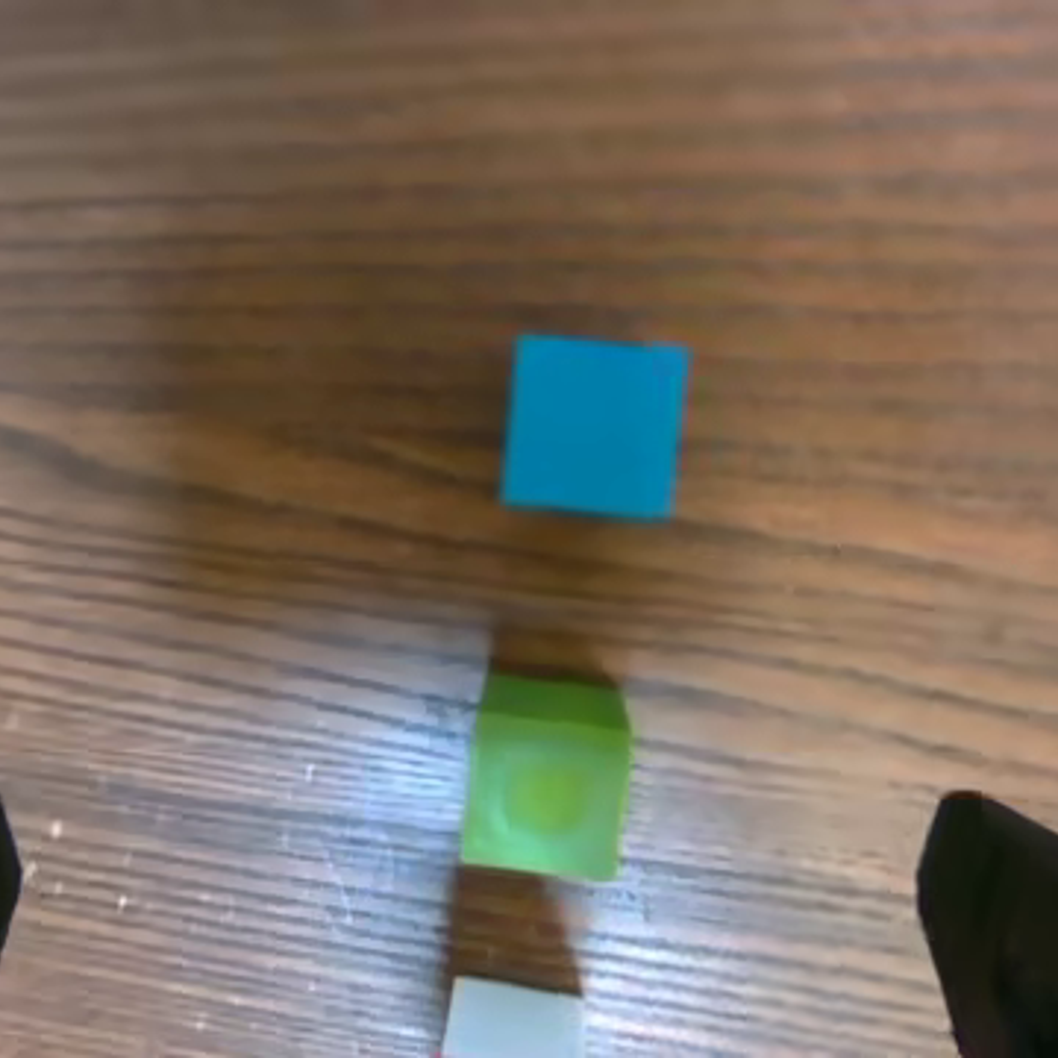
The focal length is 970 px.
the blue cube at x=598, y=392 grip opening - 3 cm
